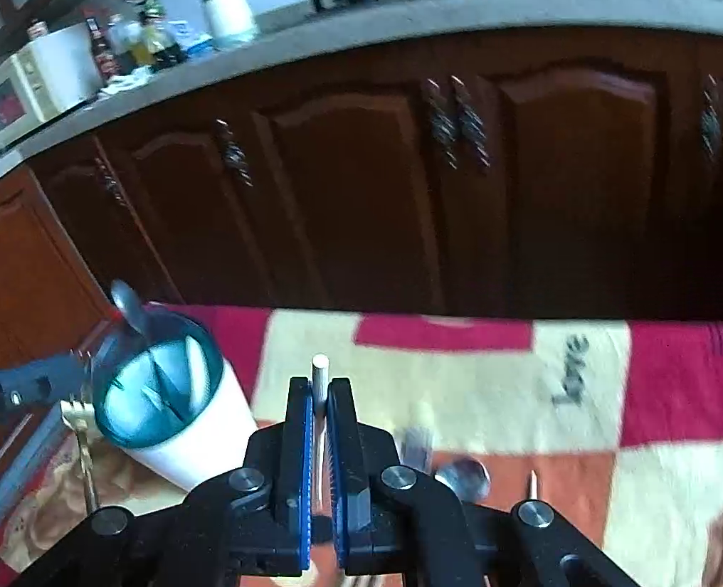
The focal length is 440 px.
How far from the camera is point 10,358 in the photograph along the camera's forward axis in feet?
3.214

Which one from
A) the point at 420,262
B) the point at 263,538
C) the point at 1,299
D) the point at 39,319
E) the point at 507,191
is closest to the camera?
the point at 263,538

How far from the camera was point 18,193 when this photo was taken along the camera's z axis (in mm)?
973

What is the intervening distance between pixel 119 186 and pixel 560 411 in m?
1.041

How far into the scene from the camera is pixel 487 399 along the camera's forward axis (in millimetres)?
348

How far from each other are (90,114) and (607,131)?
3.386 ft

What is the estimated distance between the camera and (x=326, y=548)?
0.300 m

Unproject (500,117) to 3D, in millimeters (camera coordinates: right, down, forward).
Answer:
(217, -264, 607)

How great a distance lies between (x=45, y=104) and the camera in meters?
1.051

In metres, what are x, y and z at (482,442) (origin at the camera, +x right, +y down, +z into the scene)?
(0.102, 0.121, 0.338)

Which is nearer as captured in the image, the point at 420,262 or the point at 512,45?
the point at 512,45

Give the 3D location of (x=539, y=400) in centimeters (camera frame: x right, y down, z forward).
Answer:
(14.6, 8.6, 33.1)

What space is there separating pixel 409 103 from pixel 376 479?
65.0 centimetres

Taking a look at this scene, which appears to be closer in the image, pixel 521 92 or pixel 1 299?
pixel 521 92

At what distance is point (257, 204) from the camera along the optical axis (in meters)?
0.867

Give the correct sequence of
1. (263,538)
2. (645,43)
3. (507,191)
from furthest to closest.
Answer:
1. (507,191)
2. (645,43)
3. (263,538)

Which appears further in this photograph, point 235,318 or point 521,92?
point 521,92

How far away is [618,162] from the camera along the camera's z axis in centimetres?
58.6

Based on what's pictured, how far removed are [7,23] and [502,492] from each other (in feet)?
6.088

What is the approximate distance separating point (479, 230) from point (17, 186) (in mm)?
1243

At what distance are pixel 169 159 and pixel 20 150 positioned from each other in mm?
605

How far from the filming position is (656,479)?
26.2cm

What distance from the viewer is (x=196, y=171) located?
848 millimetres
